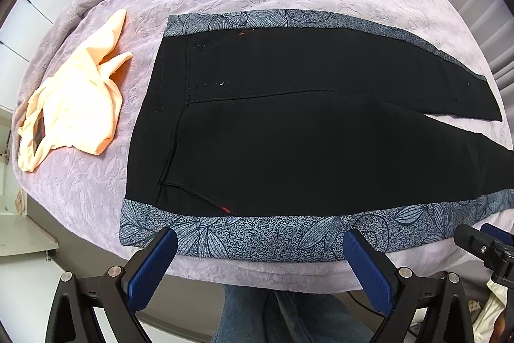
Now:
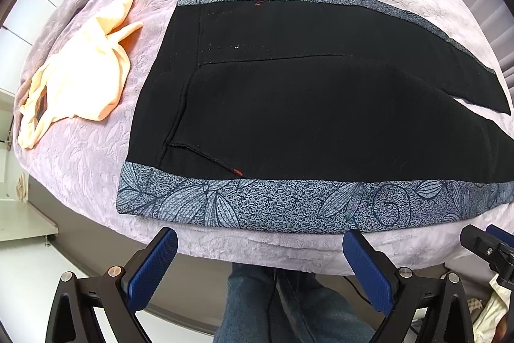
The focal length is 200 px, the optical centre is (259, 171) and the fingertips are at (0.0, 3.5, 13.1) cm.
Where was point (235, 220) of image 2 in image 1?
[225, 253]
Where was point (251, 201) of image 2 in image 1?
[238, 236]
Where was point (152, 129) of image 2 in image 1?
[147, 168]
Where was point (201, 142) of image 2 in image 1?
[192, 182]
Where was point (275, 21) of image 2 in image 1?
[259, 53]
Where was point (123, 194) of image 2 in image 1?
[125, 229]
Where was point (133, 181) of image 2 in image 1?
[133, 217]
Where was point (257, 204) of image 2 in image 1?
[243, 239]
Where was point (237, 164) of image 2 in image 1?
[225, 202]
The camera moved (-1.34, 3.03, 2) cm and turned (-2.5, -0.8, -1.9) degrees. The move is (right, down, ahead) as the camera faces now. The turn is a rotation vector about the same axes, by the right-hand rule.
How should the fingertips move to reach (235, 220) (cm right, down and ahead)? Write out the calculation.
Match in image 1: (225, 253)
Lens distortion: too large to triangulate
Depth ~ 17.3 cm
Right of the camera ~ -2.1 cm
Down from the camera ~ 4.4 cm
From the fingertips = (right, down, depth) - fingertips = (-2.1, 4.4, 17.3) - (0.0, 3.5, 13.1) = (-2.1, 0.9, 4.2) cm
Would the fingertips close on that exact spot? no
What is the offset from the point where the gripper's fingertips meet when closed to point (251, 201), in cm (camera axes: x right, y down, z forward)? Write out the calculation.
Match in image 1: (238, 236)
Lens distortion: too large to triangulate
Depth ~ 17.7 cm
Right of the camera = (x - centre x) * depth / focal length = (251 - 259) * 17.7 / 200 = -0.7 cm
Down from the camera = (y - centre y) * depth / focal length = (201 - 171) * 17.7 / 200 = 2.7 cm
From the fingertips = (right, down, depth) - fingertips = (-0.7, 2.7, 17.7) - (0.0, 3.5, 13.1) = (-0.7, -0.8, 4.6) cm
Would the fingertips close on that exact spot? no
